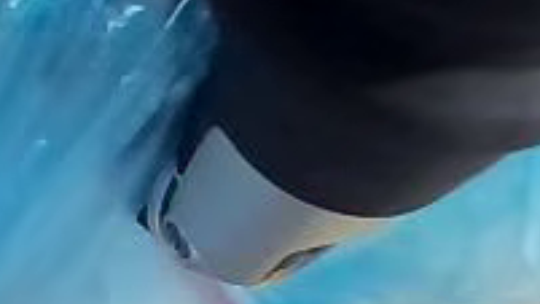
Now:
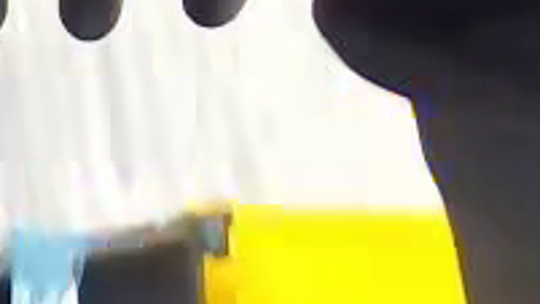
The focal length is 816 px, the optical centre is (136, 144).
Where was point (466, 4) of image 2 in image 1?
on the gripper
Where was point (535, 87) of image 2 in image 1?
on the gripper
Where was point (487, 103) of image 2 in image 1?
on the gripper
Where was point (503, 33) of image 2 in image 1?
on the gripper
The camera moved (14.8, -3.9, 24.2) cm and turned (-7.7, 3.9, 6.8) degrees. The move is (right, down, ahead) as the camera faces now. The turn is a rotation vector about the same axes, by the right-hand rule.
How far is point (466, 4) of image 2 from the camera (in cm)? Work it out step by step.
Same point in image 1: it moves with the camera, so can't triangulate
Depth by eye ≈ 6.3 cm
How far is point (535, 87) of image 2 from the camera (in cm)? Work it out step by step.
Same point in image 1: it moves with the camera, so can't triangulate
Depth by eye ≈ 6.3 cm
